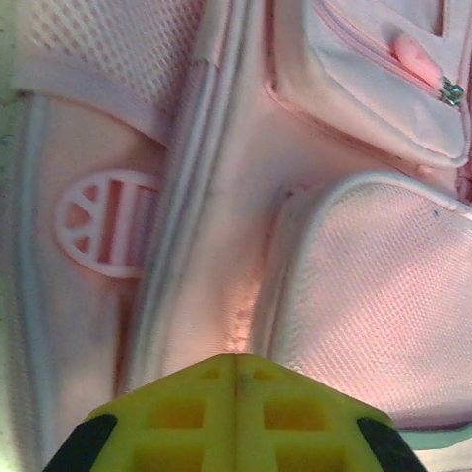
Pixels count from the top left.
Which direction would be a mistaken instruction for sliding from the pink buckle over to the zip slider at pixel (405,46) in this image, right or left? Return JSON. -> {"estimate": "left"}
In Hebrew reading order, which of the zip slider or the pink buckle would be read first? Return JSON. -> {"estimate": "the zip slider"}
If your eyes travel down the frame, which of the zip slider or the pink buckle is the final one they meet? Return JSON. -> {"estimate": "the pink buckle"}
